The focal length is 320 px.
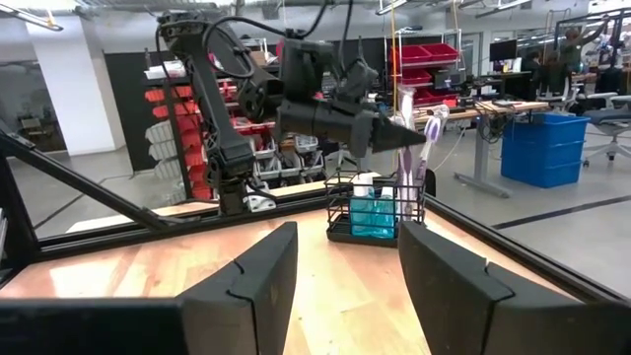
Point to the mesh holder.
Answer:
[375, 212]

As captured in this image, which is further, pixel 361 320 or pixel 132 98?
pixel 132 98

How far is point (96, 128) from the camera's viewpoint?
15.520ft

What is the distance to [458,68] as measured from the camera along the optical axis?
5.320 m

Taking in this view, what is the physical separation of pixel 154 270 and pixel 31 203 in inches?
164.20

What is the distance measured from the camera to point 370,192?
495 mm

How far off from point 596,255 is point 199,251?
2265 mm

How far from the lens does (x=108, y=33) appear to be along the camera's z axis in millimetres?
4481

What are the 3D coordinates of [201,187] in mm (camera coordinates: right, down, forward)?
(-968, 79, 2645)

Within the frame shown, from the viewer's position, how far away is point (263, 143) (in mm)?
2343

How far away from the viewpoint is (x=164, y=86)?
2364 mm

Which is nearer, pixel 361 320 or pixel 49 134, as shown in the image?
pixel 361 320

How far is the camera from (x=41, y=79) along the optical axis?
14.579 ft

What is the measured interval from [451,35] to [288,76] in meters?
5.910

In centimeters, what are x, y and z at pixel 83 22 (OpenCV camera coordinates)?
(-328.0, -219.1, 438.2)

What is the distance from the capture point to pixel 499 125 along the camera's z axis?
2.991 m

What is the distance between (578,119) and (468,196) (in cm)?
115.7

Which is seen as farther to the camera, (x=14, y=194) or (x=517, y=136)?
(x=517, y=136)
